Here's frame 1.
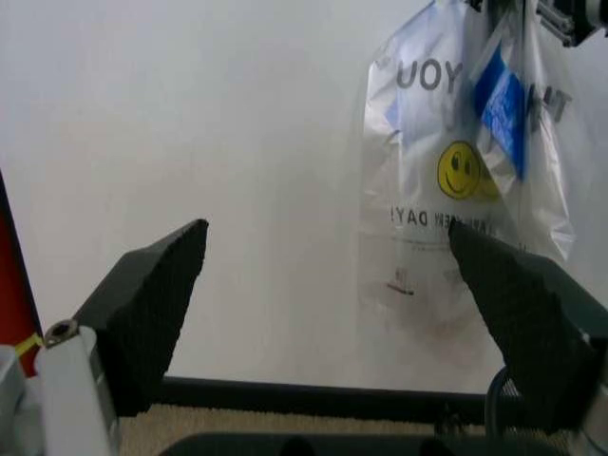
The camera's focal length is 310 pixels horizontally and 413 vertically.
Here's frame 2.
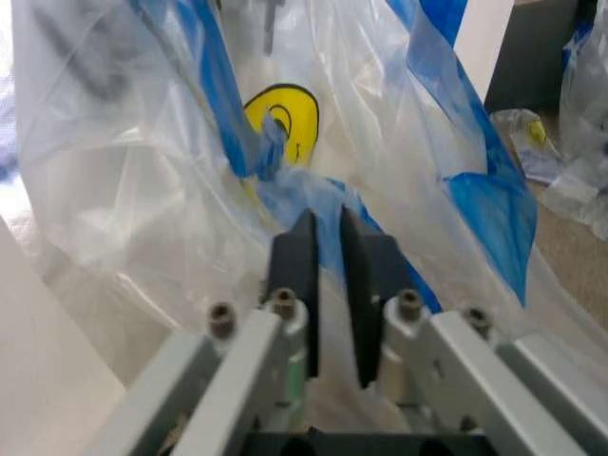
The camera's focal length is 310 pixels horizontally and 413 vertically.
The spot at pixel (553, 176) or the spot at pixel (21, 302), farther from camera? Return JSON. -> {"estimate": "spot at pixel (553, 176)"}
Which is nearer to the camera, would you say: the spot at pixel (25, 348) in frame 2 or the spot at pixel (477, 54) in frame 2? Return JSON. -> {"estimate": "spot at pixel (25, 348) in frame 2"}
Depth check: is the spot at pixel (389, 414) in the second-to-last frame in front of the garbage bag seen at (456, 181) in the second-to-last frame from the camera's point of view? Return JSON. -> {"estimate": false}
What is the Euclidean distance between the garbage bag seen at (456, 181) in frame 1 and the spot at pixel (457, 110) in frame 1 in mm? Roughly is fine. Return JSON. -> {"estimate_mm": 70}
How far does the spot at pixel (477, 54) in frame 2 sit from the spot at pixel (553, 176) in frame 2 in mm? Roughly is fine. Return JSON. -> {"estimate_mm": 392}
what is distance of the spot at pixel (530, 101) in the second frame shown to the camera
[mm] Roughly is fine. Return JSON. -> {"estimate_mm": 847}
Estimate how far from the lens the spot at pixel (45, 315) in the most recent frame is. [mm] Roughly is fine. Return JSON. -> {"estimate_mm": 291}
